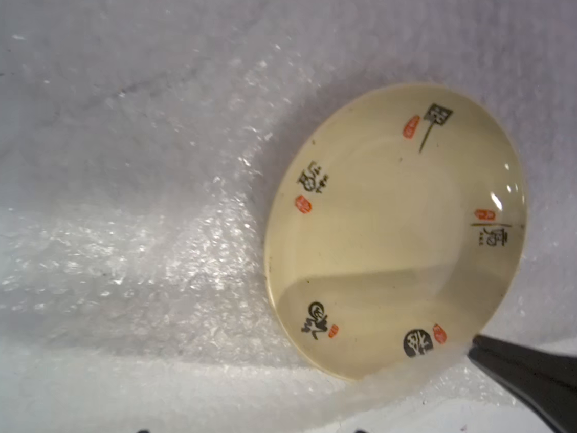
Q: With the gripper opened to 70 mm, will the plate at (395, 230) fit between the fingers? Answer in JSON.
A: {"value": false}
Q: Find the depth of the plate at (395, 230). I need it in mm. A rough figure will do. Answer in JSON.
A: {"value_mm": 200}
